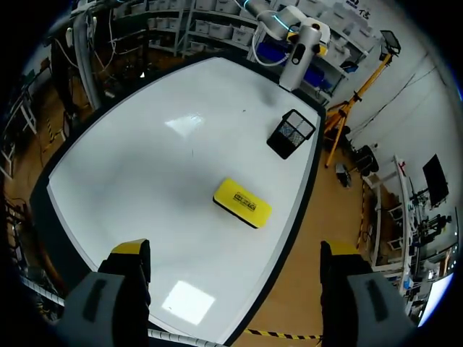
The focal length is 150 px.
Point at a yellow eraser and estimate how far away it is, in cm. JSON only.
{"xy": [232, 196], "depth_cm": 27.9}
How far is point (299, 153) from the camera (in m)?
0.42
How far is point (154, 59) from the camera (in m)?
1.74
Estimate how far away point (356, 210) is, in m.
1.51
